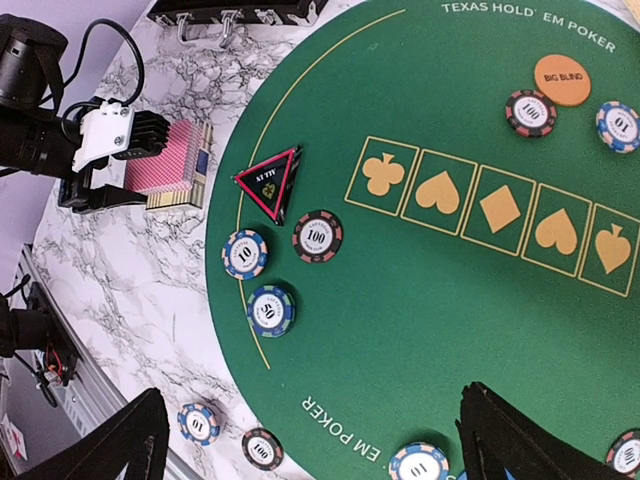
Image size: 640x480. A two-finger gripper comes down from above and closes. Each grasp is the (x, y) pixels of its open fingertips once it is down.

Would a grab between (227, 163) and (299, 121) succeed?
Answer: No

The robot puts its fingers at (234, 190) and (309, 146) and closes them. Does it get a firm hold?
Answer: Yes

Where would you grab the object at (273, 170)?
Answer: [[228, 198], [314, 170]]

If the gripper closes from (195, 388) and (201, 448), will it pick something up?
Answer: Yes

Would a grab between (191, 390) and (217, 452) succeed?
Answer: Yes

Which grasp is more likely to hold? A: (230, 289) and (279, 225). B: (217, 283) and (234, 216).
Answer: A

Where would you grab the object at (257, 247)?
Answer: [[243, 292], [260, 220]]

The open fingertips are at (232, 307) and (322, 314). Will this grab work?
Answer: Yes

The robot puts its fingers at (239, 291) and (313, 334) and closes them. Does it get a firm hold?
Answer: Yes

